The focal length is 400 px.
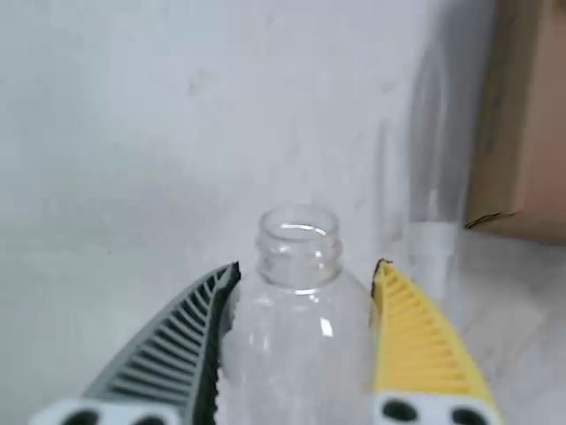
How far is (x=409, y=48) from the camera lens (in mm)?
207

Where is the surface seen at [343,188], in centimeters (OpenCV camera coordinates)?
(3.0, -1.3, 20.7)

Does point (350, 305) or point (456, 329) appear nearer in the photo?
point (350, 305)

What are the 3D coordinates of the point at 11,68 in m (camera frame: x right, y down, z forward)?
(-0.152, -0.081, 0.222)

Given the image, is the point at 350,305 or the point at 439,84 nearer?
the point at 350,305

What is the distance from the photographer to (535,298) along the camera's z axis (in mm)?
199

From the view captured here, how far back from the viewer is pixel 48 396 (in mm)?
213

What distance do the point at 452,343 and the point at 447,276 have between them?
0.115 meters

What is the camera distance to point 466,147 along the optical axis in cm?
20.3

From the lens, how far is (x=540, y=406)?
7.62 inches

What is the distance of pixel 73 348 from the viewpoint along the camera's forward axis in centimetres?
21.3

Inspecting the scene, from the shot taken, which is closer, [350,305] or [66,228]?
[350,305]

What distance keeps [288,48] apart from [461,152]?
0.341 ft

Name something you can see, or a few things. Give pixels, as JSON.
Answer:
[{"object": "clear bottle", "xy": [298, 243]}]

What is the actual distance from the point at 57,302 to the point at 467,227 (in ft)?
0.711

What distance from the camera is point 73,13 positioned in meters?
0.219

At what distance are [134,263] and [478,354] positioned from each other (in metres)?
0.180

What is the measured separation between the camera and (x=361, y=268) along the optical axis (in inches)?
8.01
